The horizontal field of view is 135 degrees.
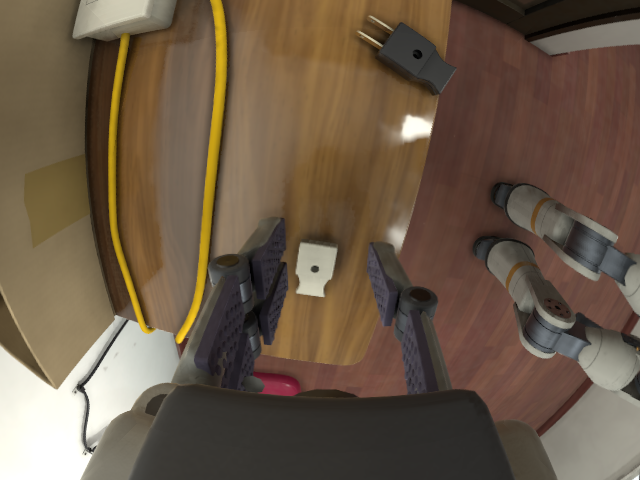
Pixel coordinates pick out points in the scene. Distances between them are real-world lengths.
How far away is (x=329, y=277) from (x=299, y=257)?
0.03 metres

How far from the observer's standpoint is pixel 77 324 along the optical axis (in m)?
0.16

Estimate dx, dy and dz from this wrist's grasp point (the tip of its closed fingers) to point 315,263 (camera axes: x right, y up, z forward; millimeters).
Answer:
(-6, 0, 49)

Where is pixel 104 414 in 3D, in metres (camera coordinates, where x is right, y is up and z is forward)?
(-0.493, -0.399, 0.388)

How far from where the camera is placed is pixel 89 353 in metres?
0.37

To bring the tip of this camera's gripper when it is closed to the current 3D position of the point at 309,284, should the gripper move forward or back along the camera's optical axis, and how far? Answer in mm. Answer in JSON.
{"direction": "forward", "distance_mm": 58}

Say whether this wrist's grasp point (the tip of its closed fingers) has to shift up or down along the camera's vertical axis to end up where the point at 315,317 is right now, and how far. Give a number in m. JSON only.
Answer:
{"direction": "down", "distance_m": 0.045}

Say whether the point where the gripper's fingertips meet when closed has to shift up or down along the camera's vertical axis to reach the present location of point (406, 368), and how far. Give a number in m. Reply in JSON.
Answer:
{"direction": "down", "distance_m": 0.028}

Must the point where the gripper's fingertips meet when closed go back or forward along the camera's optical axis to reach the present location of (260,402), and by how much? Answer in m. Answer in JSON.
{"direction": "back", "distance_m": 0.112}

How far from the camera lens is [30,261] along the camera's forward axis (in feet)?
0.35

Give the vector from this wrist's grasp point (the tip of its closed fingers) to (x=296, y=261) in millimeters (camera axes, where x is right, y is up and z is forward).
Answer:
(-20, 1, 56)

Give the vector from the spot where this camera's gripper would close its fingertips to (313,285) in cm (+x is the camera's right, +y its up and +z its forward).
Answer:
(-0.8, -1.6, 5.9)

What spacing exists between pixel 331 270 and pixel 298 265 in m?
0.02

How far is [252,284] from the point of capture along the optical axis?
10.7 cm

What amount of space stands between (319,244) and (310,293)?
4.0cm

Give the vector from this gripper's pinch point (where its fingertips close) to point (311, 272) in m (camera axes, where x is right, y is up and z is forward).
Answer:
(-0.009, -0.006, 0.052)

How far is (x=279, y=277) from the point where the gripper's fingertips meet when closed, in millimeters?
24

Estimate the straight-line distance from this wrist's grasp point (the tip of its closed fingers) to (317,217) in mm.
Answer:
53

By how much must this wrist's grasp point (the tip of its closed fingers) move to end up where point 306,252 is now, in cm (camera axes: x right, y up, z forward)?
(-1.2, 0.8, 4.6)

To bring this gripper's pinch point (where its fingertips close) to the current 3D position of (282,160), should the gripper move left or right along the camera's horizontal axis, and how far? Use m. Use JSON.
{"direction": "left", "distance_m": 0.026}
